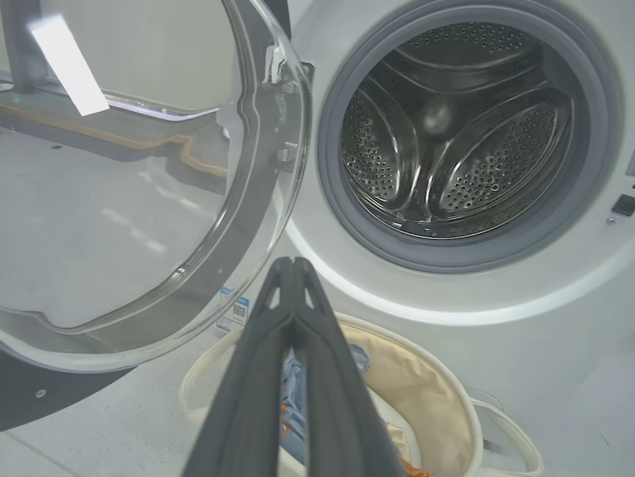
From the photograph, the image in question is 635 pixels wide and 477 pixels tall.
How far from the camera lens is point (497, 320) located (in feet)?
1.53

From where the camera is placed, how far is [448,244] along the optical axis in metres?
0.48

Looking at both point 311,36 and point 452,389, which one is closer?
point 311,36

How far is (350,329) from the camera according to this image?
513 mm

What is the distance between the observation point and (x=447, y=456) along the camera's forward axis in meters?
0.41

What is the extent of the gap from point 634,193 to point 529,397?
328 mm

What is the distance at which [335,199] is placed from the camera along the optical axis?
0.47 meters

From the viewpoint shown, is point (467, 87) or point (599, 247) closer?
point (599, 247)

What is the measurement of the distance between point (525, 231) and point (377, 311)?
227 mm

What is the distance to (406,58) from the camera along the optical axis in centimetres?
63.6

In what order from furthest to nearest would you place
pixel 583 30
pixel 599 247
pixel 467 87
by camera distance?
1. pixel 467 87
2. pixel 599 247
3. pixel 583 30

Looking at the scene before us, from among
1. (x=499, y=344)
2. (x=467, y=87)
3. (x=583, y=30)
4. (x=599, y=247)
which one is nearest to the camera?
(x=583, y=30)

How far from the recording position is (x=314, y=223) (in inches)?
19.39

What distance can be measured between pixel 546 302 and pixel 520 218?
0.377 feet

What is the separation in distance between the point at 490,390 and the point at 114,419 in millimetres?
595

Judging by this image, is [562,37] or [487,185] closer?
[562,37]

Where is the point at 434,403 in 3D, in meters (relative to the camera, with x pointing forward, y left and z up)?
(0.475, -0.164, -0.234)

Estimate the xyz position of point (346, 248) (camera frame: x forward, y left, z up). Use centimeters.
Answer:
(49.9, -4.2, -1.5)

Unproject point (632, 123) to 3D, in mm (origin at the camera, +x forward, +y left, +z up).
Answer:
(331, -320, 117)

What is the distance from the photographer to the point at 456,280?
474 millimetres

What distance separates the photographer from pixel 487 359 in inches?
19.55

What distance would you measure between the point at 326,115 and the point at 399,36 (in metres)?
0.12

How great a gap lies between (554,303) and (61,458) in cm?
70.9
